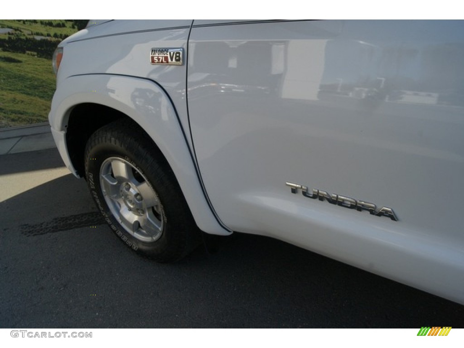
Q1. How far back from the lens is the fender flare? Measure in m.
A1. 1.71

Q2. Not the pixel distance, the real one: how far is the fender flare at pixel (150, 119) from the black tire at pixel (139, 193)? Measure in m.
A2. 0.45

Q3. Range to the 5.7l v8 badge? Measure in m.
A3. 1.62

